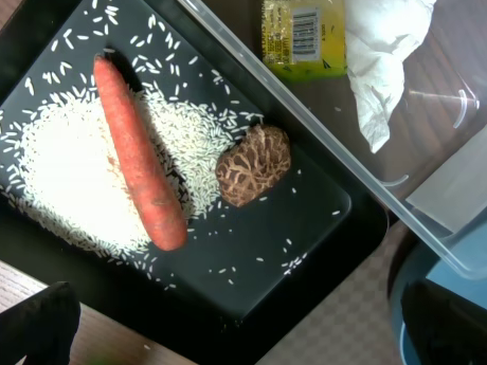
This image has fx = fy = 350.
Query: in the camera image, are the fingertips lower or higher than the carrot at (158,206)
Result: Lower.
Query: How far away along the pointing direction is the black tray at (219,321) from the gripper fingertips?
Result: 15.0 centimetres.
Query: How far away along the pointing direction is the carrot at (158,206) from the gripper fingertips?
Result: 12.7 centimetres.
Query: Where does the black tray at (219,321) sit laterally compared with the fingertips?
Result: Left 1.9 centimetres.
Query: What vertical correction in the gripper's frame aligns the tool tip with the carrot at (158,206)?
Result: Down 4.7 centimetres.
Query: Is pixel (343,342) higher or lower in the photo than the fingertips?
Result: Lower.
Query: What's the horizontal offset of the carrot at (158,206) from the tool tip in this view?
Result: Left 5.5 centimetres.
